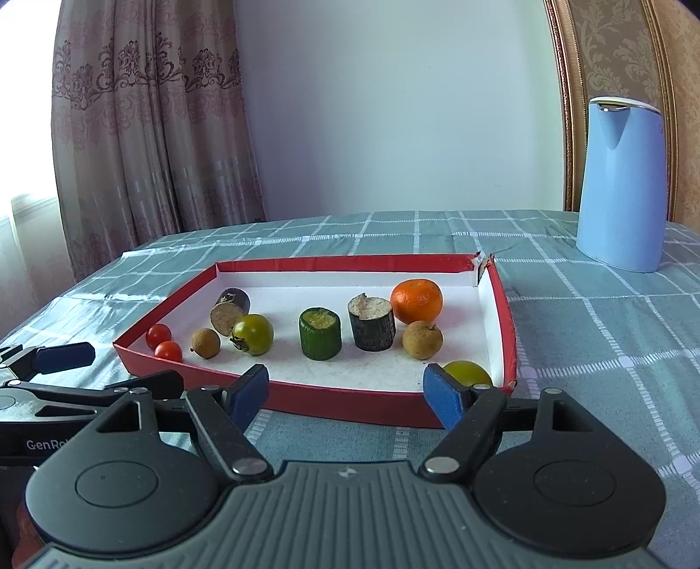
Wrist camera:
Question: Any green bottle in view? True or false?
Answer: False

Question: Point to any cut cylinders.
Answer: [320, 334]

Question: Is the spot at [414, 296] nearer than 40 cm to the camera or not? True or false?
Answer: True

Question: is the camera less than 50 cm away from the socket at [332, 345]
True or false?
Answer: No socket visible

